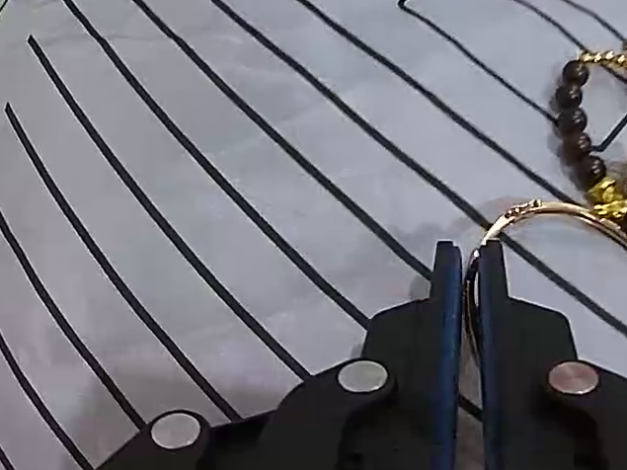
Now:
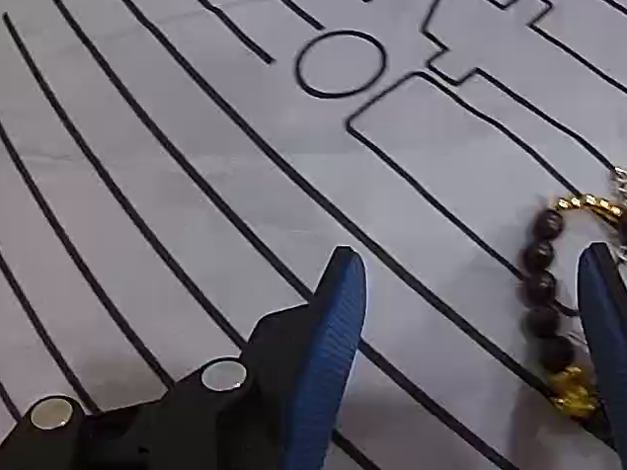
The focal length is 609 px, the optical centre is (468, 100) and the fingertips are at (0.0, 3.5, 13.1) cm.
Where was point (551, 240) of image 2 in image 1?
[579, 85]
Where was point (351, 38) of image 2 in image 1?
out of view
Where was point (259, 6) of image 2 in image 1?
out of view
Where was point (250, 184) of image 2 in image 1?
[321, 50]
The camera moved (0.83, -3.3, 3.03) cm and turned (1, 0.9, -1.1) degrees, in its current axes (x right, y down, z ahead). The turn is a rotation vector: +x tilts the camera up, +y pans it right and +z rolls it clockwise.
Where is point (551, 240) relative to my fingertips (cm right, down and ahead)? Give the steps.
Same point in image 1: (579, 85)
Lens distortion: small
Without the rotation = (579, 85) rotated by (-1, -0.9, 1.1) degrees = (569, 98)
Parallax in y = 98 - 240 = -142 px
Pixels from centre = 98 - 100 = -2 px
Depth = (focal length * move down - pixels from centre * move ahead) / parallax = (609 * (-3.3) - (-2) * 3.03) / (-142) = (-2009.7 - (-6.06)) / (-142) = -2003.64 / (-142) = 14.1 cm
Right of the camera = (x - centre x) * depth / focal length = (551 - 468) * 14.1 / 609 = 1.9 cm
Down from the camera = (y - centre y) * depth / focal length = (240 - 100) * 14.1 / 609 = 3.2 cm
Offset = (right, down, depth) - fingertips = (1.9, 3.2, 14.1) - (0.0, 3.5, 13.1) = (1.9, -0.3, 1.0) cm
Between the fingers? maybe
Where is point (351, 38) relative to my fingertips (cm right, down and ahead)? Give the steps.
Same point in image 1: out of view, so can't triangulate
Depth by eye: about 17.5 cm
Right of the camera = (x - centre x) * depth / focal length = (351 - 468) * 17.5 / 609 = -3.4 cm
Down from the camera = (y - centre y) * depth / focal length = (38 - 100) * 17.5 / 609 = -1.8 cm
Offset = (right, down, depth) - fingertips = (-3.4, -1.8, 17.5) - (0.0, 3.5, 13.1) = (-3.4, -5.3, 4.4) cm
Between the fingers? no
